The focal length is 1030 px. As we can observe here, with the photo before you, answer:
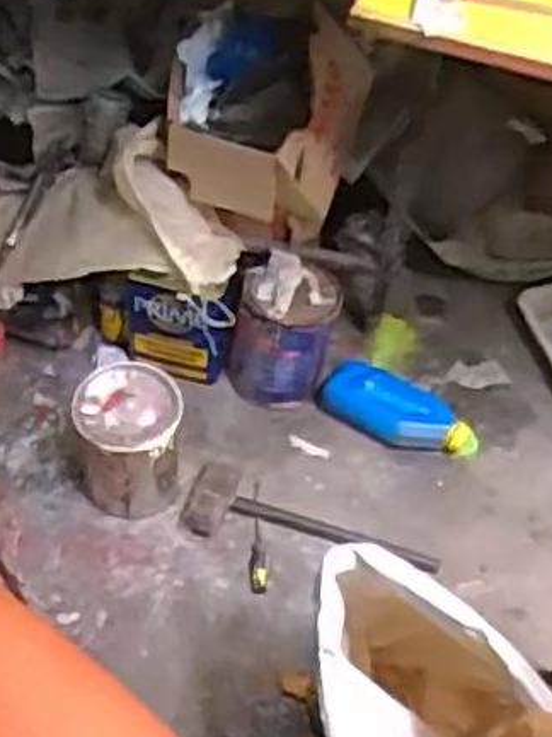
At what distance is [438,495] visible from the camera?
1.763m

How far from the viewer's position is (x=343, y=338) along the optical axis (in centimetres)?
198.8

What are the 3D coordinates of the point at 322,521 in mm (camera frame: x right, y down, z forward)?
(74, 252, 1712)

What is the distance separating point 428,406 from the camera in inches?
71.26

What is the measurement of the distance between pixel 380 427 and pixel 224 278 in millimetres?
381

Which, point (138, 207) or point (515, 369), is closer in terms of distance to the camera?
point (138, 207)

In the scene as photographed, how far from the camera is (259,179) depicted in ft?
5.332

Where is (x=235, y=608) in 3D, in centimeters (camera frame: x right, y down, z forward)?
(-6.4, 37.6, 160.4)

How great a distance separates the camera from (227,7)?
1.677m

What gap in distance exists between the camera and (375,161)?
1.880 metres

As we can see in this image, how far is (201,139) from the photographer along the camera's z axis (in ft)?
5.555

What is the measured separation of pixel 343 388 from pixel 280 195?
14.63 inches

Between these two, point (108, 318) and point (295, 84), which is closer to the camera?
point (295, 84)

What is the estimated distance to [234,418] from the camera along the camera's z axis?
181.1 cm

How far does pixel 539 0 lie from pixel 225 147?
1.855ft

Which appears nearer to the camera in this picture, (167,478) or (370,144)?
(167,478)

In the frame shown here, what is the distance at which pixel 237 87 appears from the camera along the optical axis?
1694 mm

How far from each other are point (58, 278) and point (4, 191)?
228 millimetres

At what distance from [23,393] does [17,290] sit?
0.613 ft

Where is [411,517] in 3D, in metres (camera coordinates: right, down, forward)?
(0.217, 0.245, 1.719)

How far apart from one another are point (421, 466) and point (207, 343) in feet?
1.386
